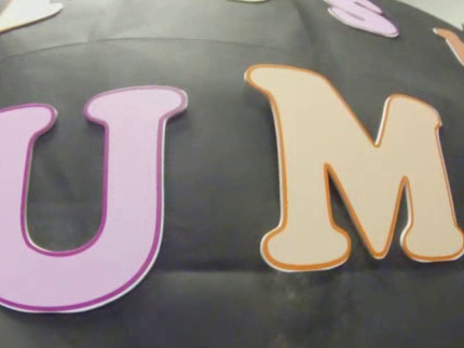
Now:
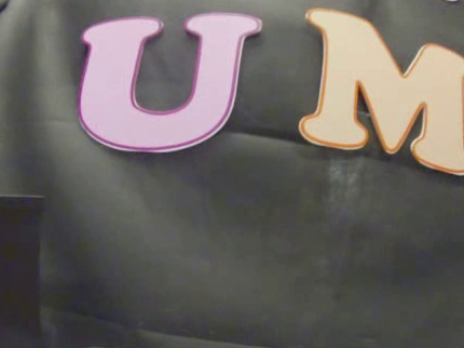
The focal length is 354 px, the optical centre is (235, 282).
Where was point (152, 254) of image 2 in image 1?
out of view
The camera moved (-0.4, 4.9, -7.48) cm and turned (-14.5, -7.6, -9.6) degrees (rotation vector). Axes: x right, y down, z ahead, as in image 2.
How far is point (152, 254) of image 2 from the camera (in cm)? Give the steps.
In image 1: out of view, so can't triangulate
Depth ≈ 47.0 cm
